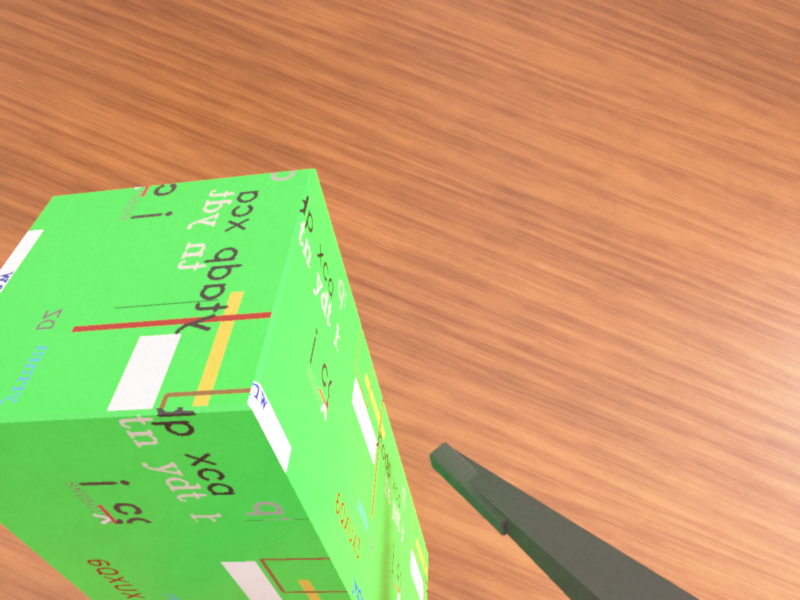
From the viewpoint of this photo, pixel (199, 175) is 43 centimeters away.
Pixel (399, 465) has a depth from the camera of 24 centimeters.
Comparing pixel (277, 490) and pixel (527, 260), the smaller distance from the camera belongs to pixel (277, 490).
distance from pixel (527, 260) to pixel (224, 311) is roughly 32 centimeters
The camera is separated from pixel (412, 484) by 38 centimeters.
